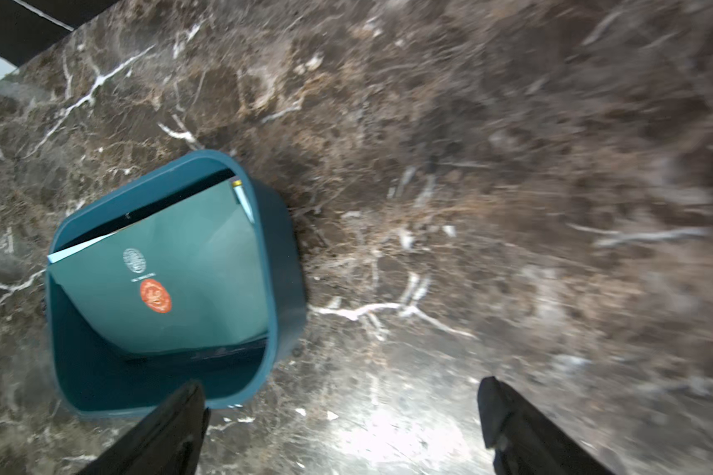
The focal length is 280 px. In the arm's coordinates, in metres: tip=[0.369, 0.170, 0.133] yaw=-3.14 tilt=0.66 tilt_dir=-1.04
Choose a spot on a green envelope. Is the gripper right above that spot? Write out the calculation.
Green envelope: pixel (171, 278)
Spot straight below the gripper: (402, 322)
Gap right in the image ≈ -0.166 m
Gap up in the image ≈ 0.028 m
Image right, in the arm's axes = (cos(yaw), sin(yaw)) = (cos(-3.14), sin(-3.14)) = (-1.000, -0.002)
Image up, in the arm's axes = (-sin(yaw), cos(yaw)) = (0.002, -1.000)
Move = gap right × image right + gap up × image up = -0.166 × (-1.000, -0.002) + 0.028 × (0.002, -1.000) = (0.166, -0.028) m
New position = tip + move = (0.369, 0.170) + (0.166, -0.028) = (0.535, 0.142) m
Distance to move = √(0.166² + (-0.028)²) = 0.168 m
Lined up (within 0.02 m)? 0.168 ≥ 0.02, so no
